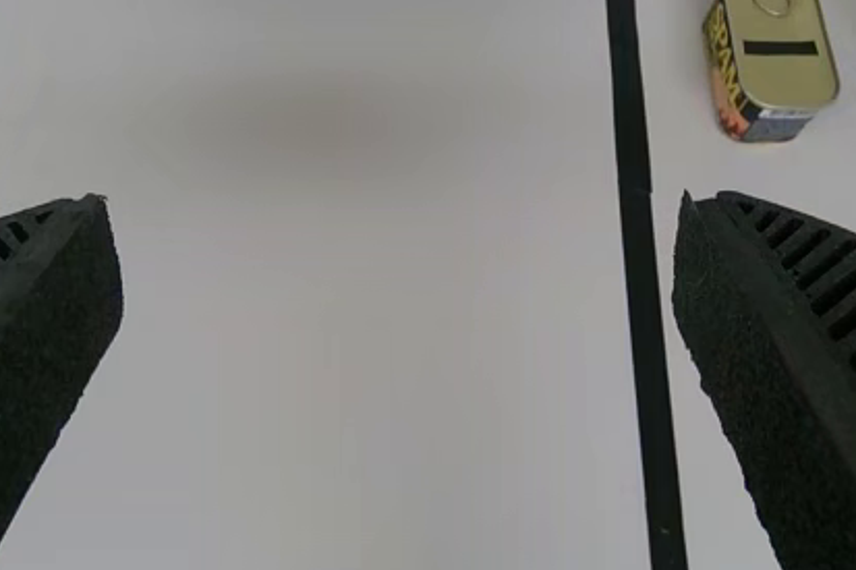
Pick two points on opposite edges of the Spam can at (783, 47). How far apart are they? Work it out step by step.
Actual span ≈ 6.5 cm
Opposite edges: (710, 58), (827, 42)
Apparent span = √((827 − 710)² + (58 − 42)²) = 118 px
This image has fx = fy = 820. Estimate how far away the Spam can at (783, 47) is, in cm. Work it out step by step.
Distance = focal length × actual span / apparent span = 820 × 6.5 / 118 = 45.2 cm
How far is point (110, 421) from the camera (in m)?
0.418
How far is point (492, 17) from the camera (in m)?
0.527
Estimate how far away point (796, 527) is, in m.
0.077
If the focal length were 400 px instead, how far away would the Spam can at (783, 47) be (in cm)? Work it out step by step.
Distance = focal length × actual span / apparent span = 400 × 6.5 / 118 = 22.0 cm
